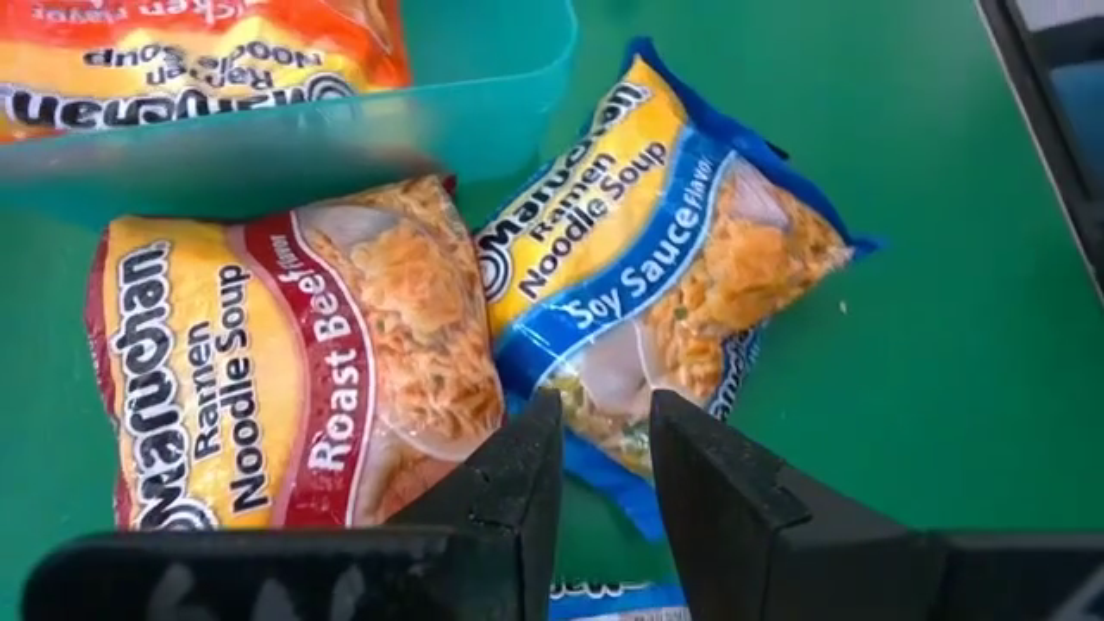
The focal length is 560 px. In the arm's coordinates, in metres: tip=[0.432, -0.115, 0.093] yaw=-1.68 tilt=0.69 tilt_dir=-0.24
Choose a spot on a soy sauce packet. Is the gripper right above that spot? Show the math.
Soy sauce packet: at (671, 283)
Going straight down, the gripper lands at: (559, 457)
Offset right in the image ≈ 0.033 m
Offset up in the image ≈ 0.051 m
Image right, in the arm's axes = (cos(yaw), sin(yaw)) = (cos(-1.68), sin(-1.68)) = (-0.109, -0.994)
Image up, in the arm's axes = (-sin(yaw), cos(yaw)) = (0.994, -0.109)
Move = offset right * image right + offset up * image up = 0.033 * (-0.109, -0.994) + 0.051 * (0.994, -0.109) = (0.047, -0.038) m
New position = tip + move = (0.432, -0.115) + (0.047, -0.038) = (0.479, -0.153) m
Length of the move = sqrt(0.047^2 + (-0.038)^2) = 0.060 m
Lined up (within 0.02 m)? 0.060 >= 0.02, so no
